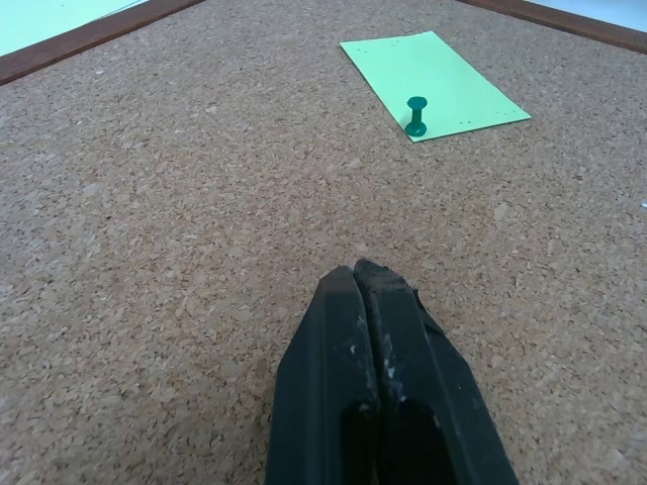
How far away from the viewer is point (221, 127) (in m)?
0.14

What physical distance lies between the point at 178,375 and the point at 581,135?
0.16 metres

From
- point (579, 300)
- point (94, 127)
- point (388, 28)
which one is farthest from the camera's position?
point (388, 28)

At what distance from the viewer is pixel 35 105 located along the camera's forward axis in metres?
0.15

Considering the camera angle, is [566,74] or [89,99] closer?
[89,99]

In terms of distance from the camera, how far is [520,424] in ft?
0.28

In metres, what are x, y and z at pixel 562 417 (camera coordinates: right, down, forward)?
(0.052, 0.038, 0.087)

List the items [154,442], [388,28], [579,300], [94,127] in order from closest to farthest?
[154,442] → [579,300] → [94,127] → [388,28]

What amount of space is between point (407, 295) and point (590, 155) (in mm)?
109

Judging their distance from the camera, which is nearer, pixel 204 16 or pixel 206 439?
pixel 206 439

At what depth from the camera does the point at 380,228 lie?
11.8cm

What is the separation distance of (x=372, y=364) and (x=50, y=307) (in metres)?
0.09

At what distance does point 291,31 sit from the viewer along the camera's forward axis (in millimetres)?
191

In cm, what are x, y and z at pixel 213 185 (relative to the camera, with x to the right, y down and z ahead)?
(-3.5, -1.9, 12.7)

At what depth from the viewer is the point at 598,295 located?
0.11 metres

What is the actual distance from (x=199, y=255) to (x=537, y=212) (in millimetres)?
102

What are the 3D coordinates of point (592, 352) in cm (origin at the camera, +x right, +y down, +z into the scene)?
(6.5, 2.6, 9.6)

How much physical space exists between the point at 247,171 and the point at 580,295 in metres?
0.10

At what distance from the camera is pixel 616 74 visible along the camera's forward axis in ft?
0.58

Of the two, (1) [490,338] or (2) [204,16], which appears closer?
(1) [490,338]

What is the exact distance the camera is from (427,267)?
110 mm

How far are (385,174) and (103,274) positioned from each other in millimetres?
89

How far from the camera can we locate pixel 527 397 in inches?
3.52
